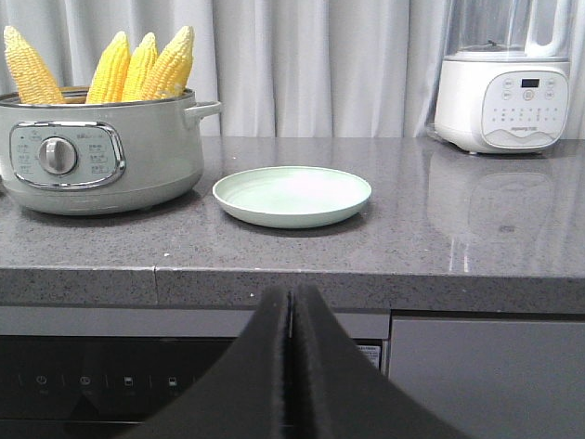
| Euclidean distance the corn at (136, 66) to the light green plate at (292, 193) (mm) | 287 |
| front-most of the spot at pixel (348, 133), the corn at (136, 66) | corn at (136, 66) |
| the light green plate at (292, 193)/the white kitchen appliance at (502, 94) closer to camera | light green plate |
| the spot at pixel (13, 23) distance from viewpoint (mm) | 946 |
